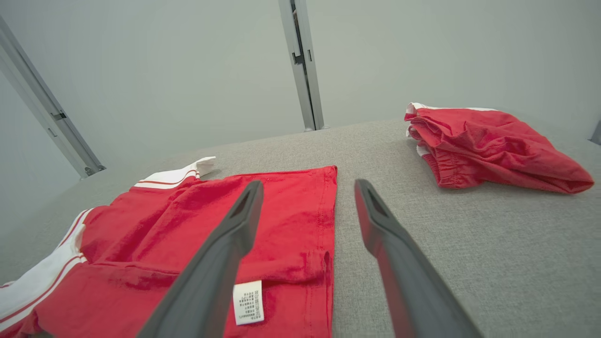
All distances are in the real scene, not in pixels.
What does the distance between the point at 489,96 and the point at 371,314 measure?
2.885 feet

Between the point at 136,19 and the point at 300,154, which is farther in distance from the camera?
the point at 136,19

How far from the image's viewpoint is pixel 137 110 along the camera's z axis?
35.28 inches

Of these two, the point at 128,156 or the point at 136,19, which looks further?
the point at 128,156

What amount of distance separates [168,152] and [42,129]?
0.43m

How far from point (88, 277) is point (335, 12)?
2.627ft

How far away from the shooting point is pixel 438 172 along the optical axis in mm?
282

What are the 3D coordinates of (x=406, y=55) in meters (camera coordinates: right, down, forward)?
(0.335, -0.354, 0.718)

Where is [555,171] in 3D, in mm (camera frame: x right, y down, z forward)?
(250, 3, 216)

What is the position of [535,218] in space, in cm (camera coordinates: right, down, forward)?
(23.0, 5.0, 21.7)

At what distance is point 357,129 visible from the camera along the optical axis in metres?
0.47

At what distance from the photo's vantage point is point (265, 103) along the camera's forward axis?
33.28 inches

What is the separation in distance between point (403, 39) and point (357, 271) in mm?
734

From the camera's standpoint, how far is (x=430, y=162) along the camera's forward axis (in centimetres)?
30.8

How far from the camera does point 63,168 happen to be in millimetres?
858

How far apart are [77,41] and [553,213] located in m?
1.27

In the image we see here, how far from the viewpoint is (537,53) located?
2.194 ft

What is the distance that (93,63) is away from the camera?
0.81m

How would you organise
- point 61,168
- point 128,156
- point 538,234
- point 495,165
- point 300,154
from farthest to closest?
1. point 128,156
2. point 61,168
3. point 300,154
4. point 495,165
5. point 538,234

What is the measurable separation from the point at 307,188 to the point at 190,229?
162 millimetres

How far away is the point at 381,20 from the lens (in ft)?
2.22

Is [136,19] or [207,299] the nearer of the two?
[207,299]

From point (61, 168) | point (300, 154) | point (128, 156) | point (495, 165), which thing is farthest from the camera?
point (128, 156)
